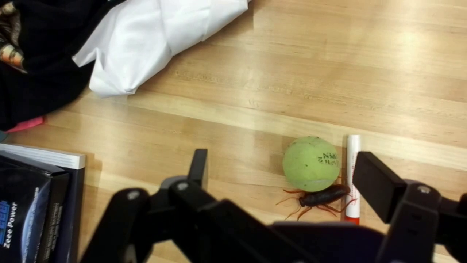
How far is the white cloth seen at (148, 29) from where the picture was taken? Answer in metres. 0.351
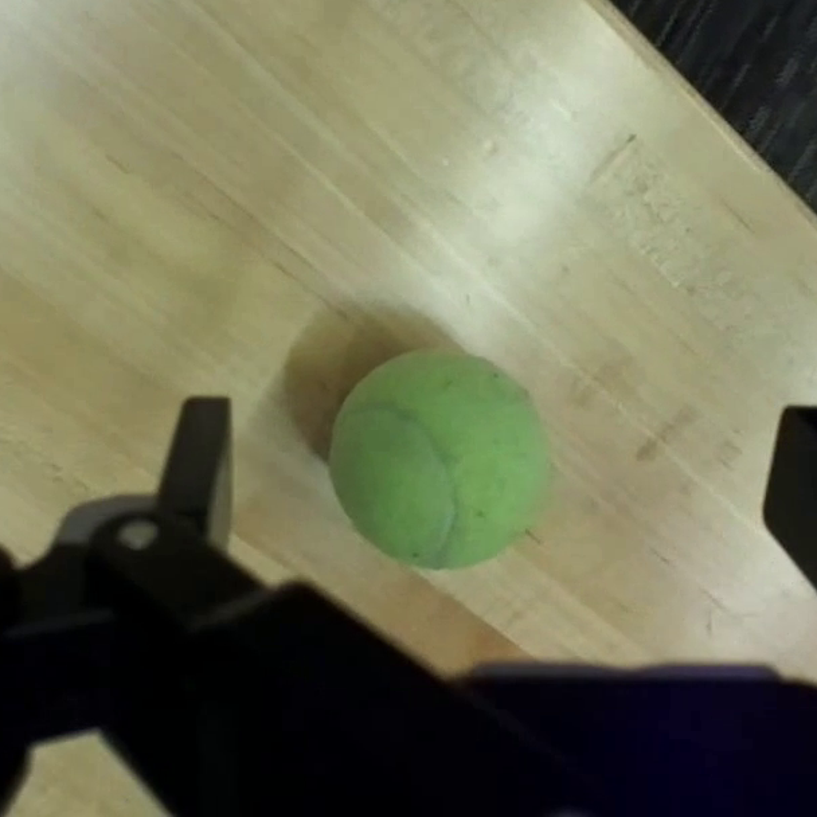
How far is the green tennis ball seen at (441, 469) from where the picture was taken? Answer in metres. 0.264
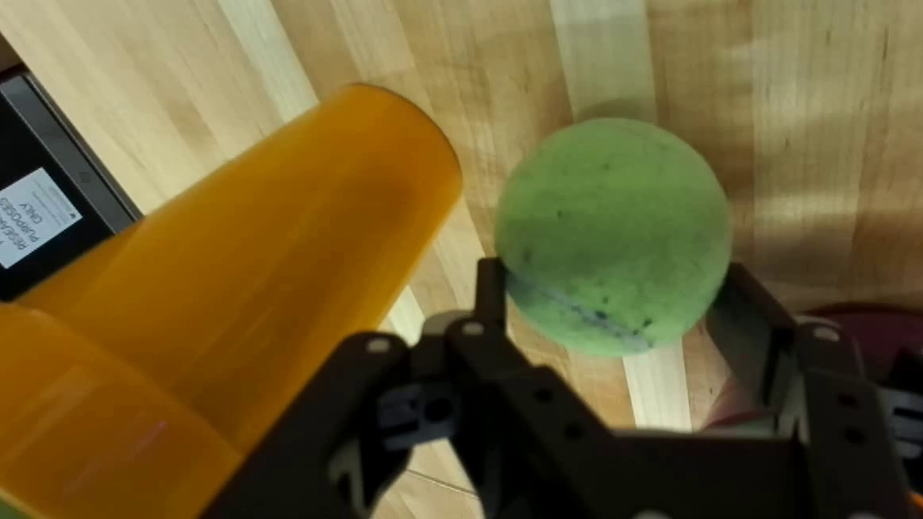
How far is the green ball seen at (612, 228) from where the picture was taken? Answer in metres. 0.131
